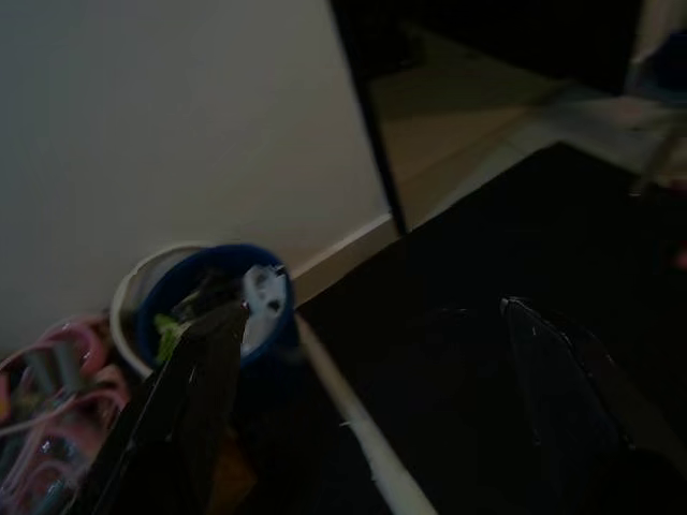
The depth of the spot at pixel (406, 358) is 35.6 in.
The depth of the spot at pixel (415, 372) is 34.6 in.
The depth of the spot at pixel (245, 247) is 33.9 in.
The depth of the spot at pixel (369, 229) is 42.4 in.
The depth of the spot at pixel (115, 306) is 31.3 in.
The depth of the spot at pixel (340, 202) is 38.9 in.
